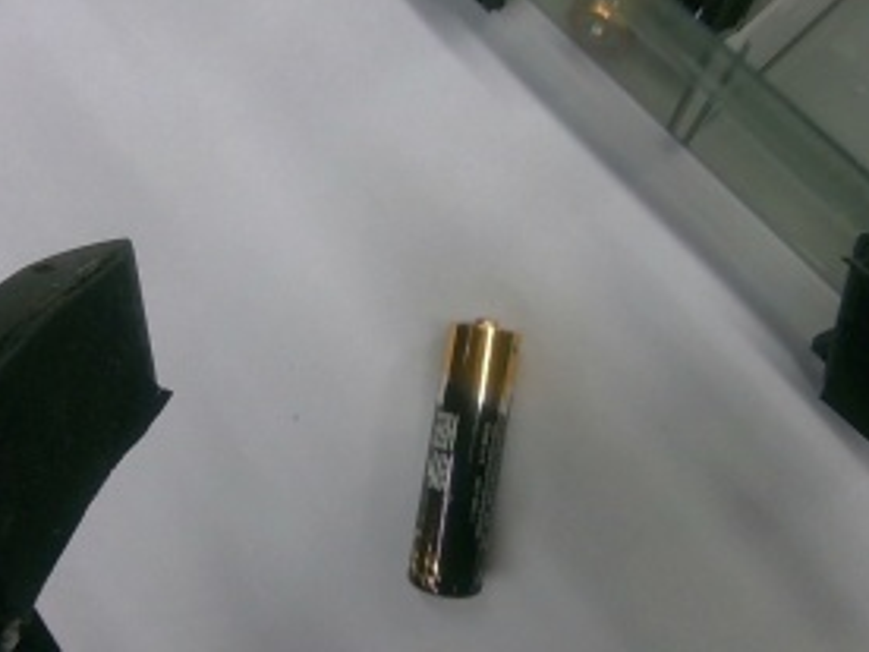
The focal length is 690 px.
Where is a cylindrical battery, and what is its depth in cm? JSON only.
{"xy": [454, 521], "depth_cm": 12.2}
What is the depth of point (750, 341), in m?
0.130
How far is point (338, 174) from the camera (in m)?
0.147
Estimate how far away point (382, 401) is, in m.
0.139
